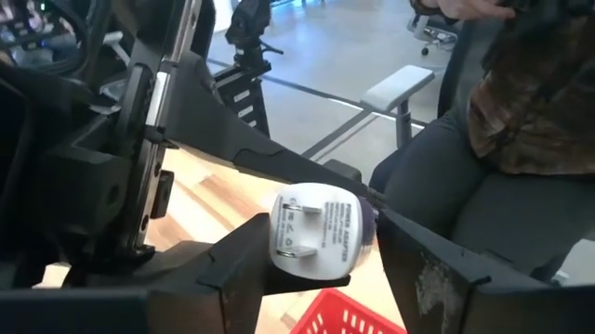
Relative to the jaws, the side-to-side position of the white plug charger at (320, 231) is 0.4 cm to the left.
